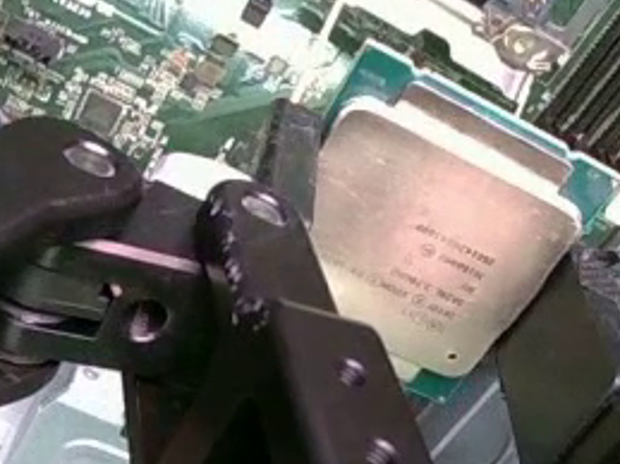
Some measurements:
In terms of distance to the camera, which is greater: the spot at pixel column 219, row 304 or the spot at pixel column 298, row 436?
spot at pixel column 219, row 304

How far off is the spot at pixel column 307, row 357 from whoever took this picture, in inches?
3.4

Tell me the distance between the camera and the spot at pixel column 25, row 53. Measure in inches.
11.4

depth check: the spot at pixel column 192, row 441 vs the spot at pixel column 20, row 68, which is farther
spot at pixel column 20, row 68

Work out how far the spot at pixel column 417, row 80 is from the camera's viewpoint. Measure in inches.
5.4

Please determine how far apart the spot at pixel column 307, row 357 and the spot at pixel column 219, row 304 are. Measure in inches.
0.8

